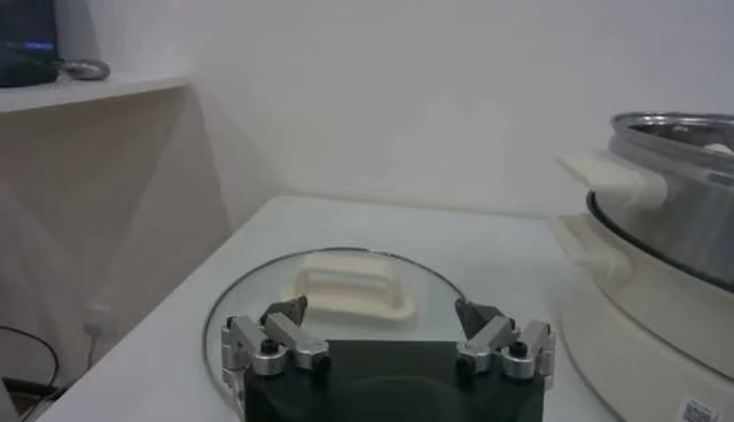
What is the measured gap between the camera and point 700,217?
0.23 m

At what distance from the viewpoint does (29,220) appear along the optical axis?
855 millimetres

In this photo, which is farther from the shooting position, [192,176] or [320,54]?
[192,176]

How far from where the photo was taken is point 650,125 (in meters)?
0.36

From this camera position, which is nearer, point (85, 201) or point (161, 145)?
point (161, 145)

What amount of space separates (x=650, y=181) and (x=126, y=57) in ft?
2.62

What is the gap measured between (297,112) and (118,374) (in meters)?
0.47

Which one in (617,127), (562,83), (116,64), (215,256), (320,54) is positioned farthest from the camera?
(116,64)

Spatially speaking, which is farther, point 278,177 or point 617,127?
point 278,177

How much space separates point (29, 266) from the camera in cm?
91.5

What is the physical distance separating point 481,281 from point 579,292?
13.4 cm

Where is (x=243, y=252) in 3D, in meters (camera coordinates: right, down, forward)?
(-0.174, 0.055, 0.524)

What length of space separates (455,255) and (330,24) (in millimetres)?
408

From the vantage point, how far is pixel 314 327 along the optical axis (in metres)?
0.39

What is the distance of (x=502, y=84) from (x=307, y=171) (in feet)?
1.19

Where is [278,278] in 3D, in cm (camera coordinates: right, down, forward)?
(-11.3, 8.1, 47.0)

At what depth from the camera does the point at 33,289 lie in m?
0.95

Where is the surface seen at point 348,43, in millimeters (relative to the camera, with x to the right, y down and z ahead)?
(-33, -273, 604)

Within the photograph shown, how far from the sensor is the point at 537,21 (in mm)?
548

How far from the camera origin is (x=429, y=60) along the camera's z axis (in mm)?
594

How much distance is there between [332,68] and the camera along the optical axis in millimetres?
623

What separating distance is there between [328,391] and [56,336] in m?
1.23

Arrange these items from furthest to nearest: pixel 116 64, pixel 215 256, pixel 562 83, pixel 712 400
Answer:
pixel 116 64 > pixel 562 83 > pixel 215 256 > pixel 712 400
